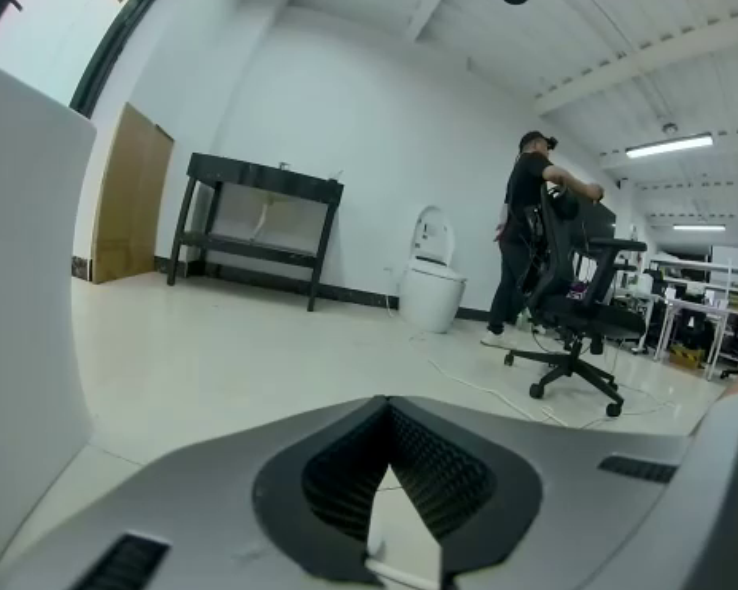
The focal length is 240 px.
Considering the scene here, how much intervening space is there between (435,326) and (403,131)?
1744 mm

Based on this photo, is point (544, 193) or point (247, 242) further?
point (247, 242)

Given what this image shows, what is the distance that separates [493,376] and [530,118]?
3.106 m

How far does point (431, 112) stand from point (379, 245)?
1.432 meters

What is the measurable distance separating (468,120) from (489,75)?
3.019 ft

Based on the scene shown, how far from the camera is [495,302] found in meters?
1.644

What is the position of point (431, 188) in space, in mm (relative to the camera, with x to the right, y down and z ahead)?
(581, -990, 2051)

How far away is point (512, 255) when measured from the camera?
1473 millimetres

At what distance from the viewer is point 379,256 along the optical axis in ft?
6.874

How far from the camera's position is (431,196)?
2.068 m

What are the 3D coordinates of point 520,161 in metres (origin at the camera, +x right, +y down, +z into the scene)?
(0.999, -0.871, 1.266)

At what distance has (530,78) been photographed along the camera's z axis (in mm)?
1801

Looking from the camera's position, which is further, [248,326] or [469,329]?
[469,329]

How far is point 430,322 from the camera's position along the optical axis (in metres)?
1.714

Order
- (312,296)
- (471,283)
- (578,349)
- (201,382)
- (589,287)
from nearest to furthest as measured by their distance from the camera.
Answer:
(201,382)
(589,287)
(578,349)
(312,296)
(471,283)

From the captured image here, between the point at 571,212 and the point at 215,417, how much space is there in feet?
5.939

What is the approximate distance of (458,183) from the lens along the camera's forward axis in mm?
2097

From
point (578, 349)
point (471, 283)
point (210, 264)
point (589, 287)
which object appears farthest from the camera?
point (471, 283)

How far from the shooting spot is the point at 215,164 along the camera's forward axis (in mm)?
1225

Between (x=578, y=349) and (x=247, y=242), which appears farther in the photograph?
(x=247, y=242)

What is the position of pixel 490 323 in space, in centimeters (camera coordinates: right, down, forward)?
(89.0, 22.2, 164.2)

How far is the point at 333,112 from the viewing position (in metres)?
1.719

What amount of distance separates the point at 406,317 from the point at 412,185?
118.3 centimetres
